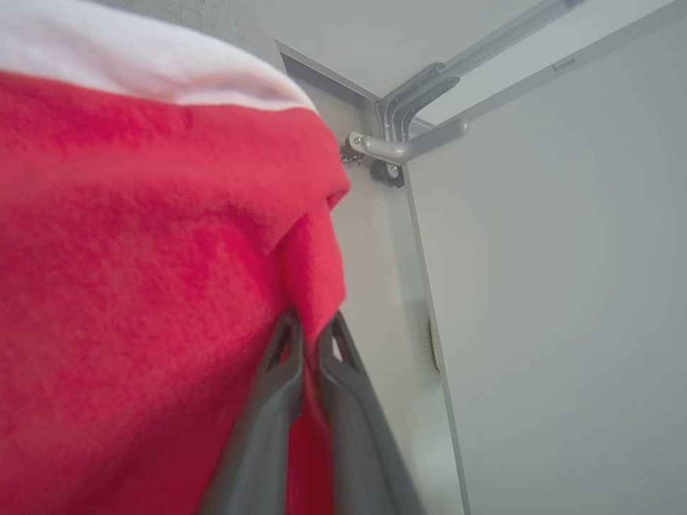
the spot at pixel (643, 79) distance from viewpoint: 60.7 centimeters
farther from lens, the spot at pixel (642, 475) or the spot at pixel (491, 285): the spot at pixel (491, 285)
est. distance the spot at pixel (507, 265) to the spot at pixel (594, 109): 29.6 centimeters
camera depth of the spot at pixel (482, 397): 72.6 centimeters
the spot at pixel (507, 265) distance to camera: 72.3 centimeters
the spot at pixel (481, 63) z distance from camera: 83.1 centimeters
